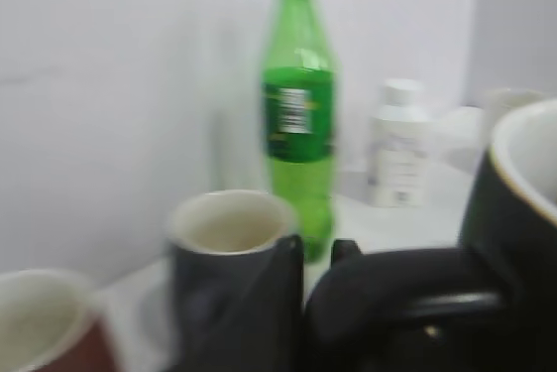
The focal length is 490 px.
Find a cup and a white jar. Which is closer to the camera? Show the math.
Cup: at (52, 362), depth ~ 20.4 cm
White jar: at (401, 124), depth ~ 45.9 cm
Comparison: 20.4 < 45.9
Answer: cup
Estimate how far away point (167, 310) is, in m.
0.35
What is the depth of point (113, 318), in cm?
34.4
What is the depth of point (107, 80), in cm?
34.6
